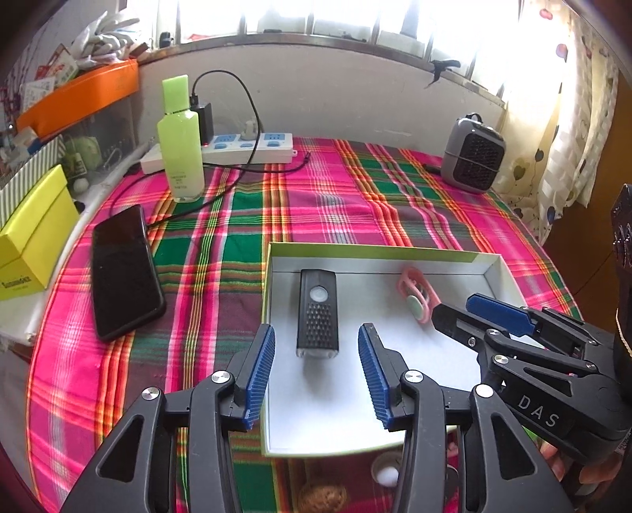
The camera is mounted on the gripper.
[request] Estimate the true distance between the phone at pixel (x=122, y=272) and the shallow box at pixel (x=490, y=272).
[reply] 38.0 centimetres
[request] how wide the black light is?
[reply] 2.6 centimetres
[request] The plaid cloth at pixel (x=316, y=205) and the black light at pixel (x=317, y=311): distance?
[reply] 15.2 centimetres
